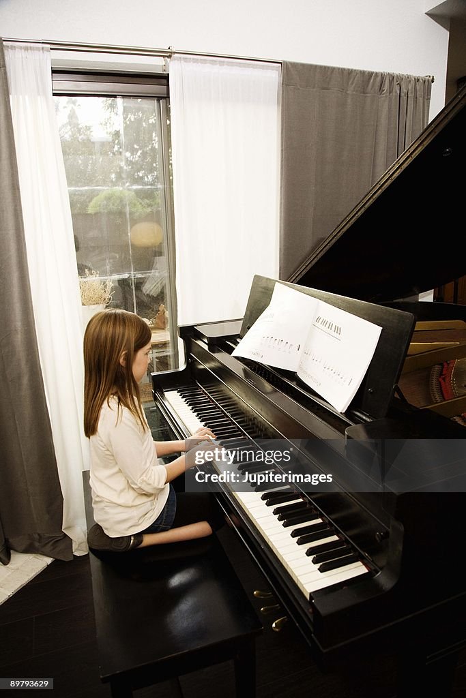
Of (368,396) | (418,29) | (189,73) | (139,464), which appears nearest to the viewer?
(368,396)

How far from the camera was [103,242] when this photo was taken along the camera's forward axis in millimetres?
2623

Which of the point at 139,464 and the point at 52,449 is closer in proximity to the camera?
the point at 139,464

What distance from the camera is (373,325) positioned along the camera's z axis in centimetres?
122

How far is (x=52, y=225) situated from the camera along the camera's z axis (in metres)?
2.27

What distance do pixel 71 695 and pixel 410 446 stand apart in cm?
151

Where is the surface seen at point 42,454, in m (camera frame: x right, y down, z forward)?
(-0.96, 0.53, 2.40)

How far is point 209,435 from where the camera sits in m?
1.64

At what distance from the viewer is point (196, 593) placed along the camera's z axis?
130 cm

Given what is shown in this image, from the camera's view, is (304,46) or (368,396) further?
(304,46)

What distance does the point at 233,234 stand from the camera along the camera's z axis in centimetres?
262

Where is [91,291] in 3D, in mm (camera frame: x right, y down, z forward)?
(-790, -323, 2660)

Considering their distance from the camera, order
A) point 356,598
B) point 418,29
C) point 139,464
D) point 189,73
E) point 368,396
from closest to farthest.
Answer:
point 356,598 < point 368,396 < point 139,464 < point 189,73 < point 418,29

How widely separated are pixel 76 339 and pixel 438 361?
1697 millimetres

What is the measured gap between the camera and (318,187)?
8.65 ft

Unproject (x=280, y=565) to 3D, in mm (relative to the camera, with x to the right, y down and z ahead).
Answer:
(113, 512, 1124)

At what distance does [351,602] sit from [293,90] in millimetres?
2368

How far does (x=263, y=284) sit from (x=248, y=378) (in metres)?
0.44

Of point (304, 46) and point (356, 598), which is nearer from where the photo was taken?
point (356, 598)

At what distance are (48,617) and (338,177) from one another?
102 inches

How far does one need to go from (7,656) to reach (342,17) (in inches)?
136

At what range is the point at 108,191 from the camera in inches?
102

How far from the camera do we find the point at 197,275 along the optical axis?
102 inches
